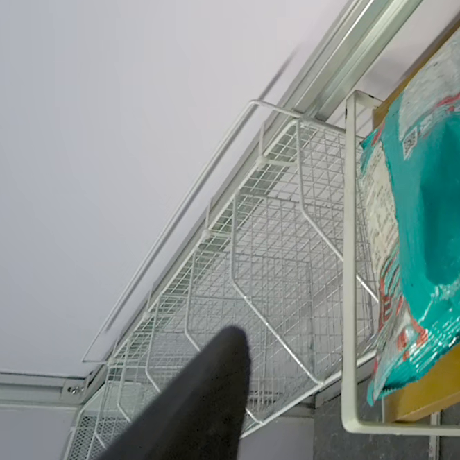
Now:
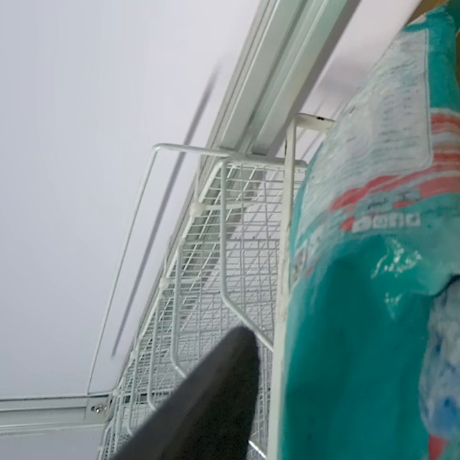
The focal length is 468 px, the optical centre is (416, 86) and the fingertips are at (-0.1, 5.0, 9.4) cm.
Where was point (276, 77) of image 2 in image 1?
[348, 62]
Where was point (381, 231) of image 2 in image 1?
out of view
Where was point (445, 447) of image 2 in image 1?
out of view
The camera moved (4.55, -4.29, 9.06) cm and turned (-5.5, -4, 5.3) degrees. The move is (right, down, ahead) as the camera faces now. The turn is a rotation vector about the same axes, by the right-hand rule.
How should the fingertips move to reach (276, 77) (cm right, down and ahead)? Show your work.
Match in image 1: (348, 62)
Lens distortion: small
With the camera's turn undone = (348, 62) rotated by (5.5, 4, -5.3) degrees = (377, 22)
Shift in x = 377 − 276 = 101 px
Pixels from centre = 377 − 416 = -39 px
Depth = (focal length × move right − pixels from centre × move ahead) ÷ shift = (468 × 4.55 − (-39) × 9.06) ÷ 101 = (2129.4 − (-353.34)) ÷ 101 = 2482.74 ÷ 101 = 24.6 cm
Right of the camera = (x − centre x) × depth ÷ focal length = (276 − 416) × 24.6 ÷ 468 = -7.4 cm
Down from the camera = (y − centre y) × depth ÷ focal length = (77 − 86) × 24.6 ÷ 468 = -0.5 cm
From the fingertips = (right, down, depth) − fingertips = (-7.4, -0.5, 24.6) − (-0.1, 5.0, 9.4) = (-7.3, -5.5, 15.2) cm
Between the fingers? no
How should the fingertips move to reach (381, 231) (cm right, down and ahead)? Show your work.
Match in image 1: out of view, so can't triangulate
Depth by eye ≈ 10.7 cm
Right of the camera ≈ -0.8 cm
Down from the camera ≈ 3.1 cm
From the fingertips = (right, down, depth) − fingertips = (-0.8, 3.1, 10.7) − (-0.1, 5.0, 9.4) = (-0.7, -1.9, 1.3) cm
Between the fingers? no
